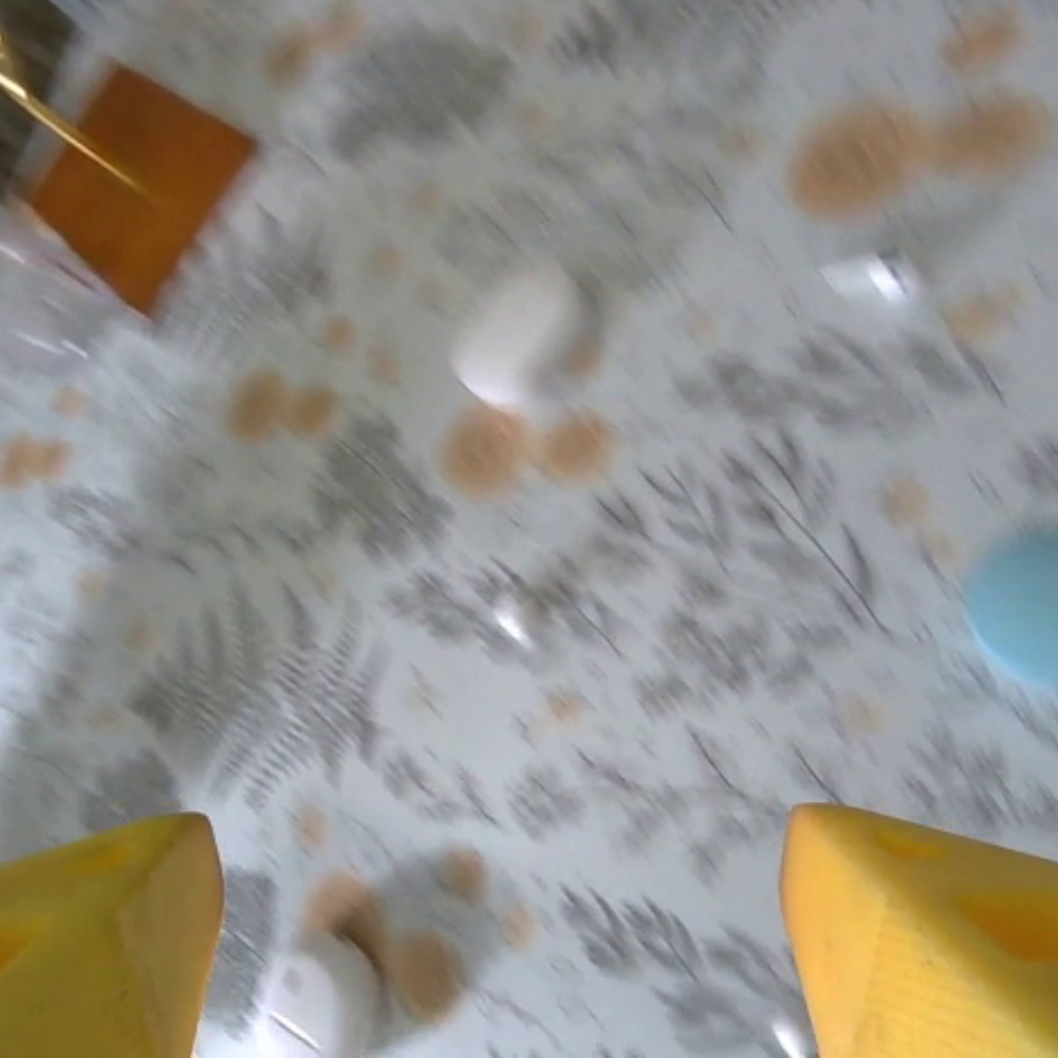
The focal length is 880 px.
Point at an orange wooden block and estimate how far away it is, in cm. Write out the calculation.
Location: (182, 151)
Opposite edges: (85, 259), (188, 104)
Span in the image = √((188 − 85)² + (259 − 104)²) = 186 px
Physical span ≈ 11.6 cm
Distance = focal length × physical span ÷ span in the image = 880 × 11.6 ÷ 186 = 54.9 cm
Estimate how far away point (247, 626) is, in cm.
40.4
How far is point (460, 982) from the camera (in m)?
0.299
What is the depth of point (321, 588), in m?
0.387
